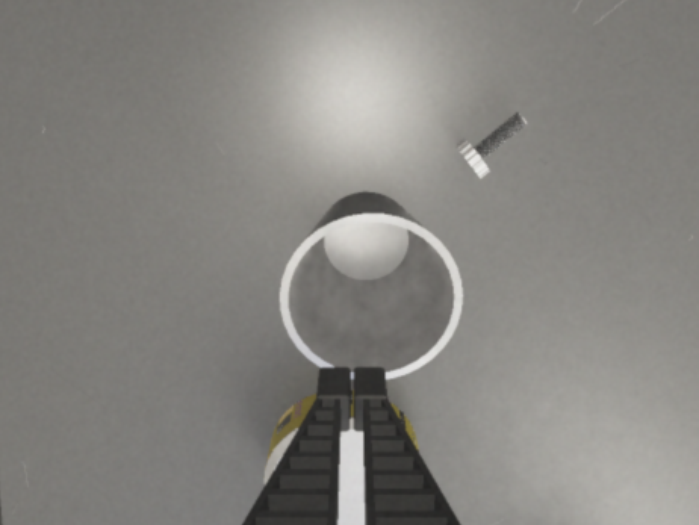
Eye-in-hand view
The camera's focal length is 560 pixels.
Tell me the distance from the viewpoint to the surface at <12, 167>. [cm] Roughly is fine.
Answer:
27
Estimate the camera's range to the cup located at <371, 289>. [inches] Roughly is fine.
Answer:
11
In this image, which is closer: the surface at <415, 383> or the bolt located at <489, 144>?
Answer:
bolt located at <489, 144>
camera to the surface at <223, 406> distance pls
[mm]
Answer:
318
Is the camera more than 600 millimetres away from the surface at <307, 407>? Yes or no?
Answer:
No
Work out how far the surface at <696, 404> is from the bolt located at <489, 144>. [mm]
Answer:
200
